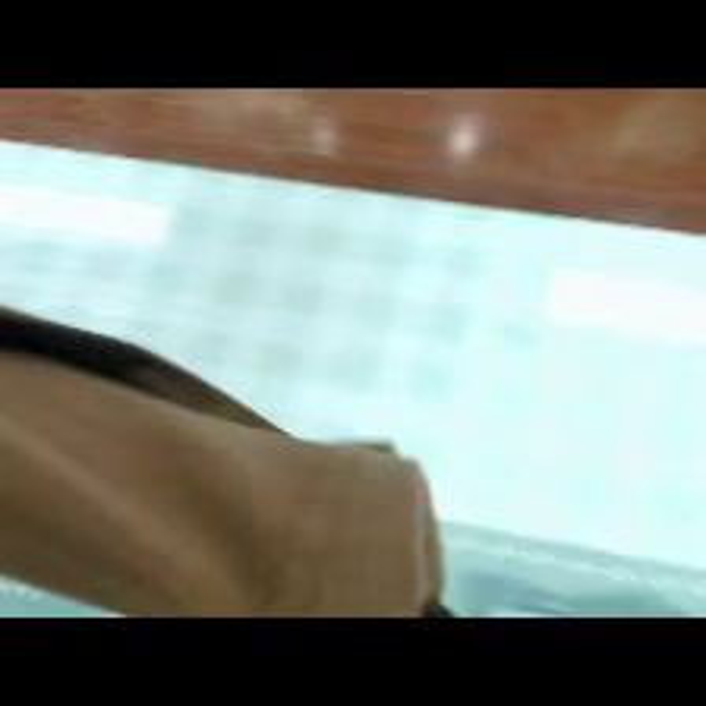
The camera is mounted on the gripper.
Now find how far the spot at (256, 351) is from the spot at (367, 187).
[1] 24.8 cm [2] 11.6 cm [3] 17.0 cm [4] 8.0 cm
[1]
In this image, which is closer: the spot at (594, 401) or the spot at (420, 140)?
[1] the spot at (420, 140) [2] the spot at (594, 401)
[2]
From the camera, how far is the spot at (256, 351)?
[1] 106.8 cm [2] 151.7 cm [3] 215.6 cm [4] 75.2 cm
[4]
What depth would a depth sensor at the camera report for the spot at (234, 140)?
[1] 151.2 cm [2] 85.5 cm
[2]
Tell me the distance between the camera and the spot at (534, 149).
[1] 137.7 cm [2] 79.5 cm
[2]
